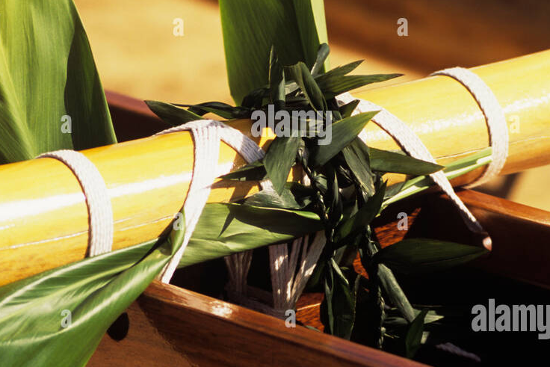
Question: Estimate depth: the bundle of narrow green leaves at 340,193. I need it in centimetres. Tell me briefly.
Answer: The camera is 112.8 centimetres from the bundle of narrow green leaves at 340,193.

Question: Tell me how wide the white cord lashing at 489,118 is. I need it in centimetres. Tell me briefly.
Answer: It's about 1.7 centimetres across.

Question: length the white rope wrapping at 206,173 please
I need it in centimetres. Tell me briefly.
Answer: I make the white rope wrapping at 206,173 about 12.2 centimetres.

